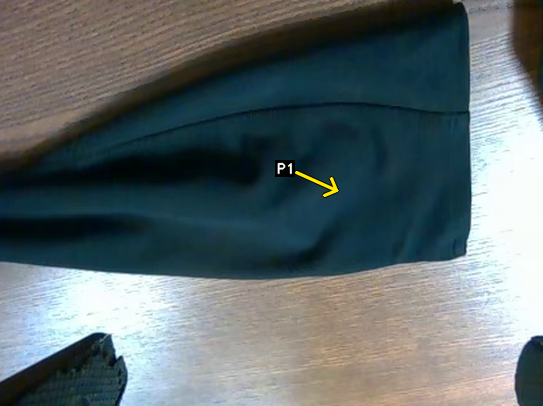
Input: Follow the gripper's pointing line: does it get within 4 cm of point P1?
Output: yes
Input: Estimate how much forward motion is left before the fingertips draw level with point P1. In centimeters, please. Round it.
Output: 13 cm
